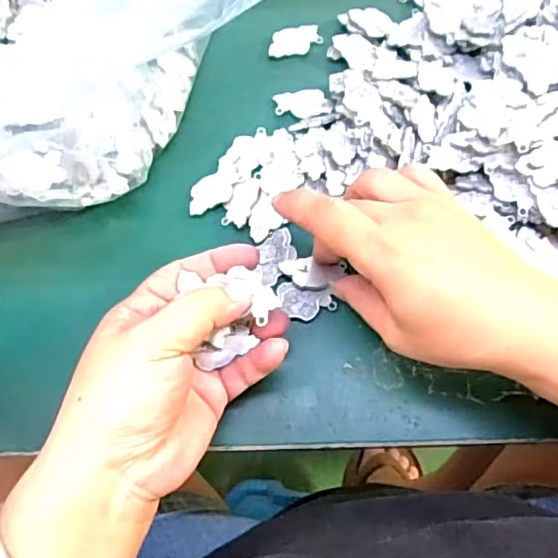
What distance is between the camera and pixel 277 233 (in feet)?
1.070

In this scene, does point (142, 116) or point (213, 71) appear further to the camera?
point (213, 71)

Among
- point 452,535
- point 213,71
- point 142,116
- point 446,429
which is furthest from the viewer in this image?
point 213,71

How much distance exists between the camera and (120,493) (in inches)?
8.74

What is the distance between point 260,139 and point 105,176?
3.80 inches

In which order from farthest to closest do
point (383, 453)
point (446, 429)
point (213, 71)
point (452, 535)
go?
point (383, 453) → point (213, 71) → point (446, 429) → point (452, 535)

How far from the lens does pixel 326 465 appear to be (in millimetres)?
943

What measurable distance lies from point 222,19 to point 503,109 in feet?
0.660

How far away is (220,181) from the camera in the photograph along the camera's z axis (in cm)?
34.0

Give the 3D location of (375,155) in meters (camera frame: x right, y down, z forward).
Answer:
(0.056, -0.071, 0.323)

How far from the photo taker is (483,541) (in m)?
0.194

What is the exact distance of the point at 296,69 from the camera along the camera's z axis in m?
0.374

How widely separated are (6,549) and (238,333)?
129 mm

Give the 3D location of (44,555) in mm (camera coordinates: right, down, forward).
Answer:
(-87, 103, 208)

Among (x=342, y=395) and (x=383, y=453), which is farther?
(x=383, y=453)

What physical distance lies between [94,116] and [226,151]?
8.0 cm

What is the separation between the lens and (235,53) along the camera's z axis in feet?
1.239

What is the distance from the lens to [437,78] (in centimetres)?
34.5

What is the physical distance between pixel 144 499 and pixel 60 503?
3.2 cm

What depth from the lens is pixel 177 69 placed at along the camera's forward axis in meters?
0.363

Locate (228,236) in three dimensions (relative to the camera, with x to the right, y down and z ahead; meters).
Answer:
(-0.030, -0.025, 0.331)

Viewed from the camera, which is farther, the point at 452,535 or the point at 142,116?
the point at 142,116

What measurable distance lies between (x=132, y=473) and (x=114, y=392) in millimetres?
33
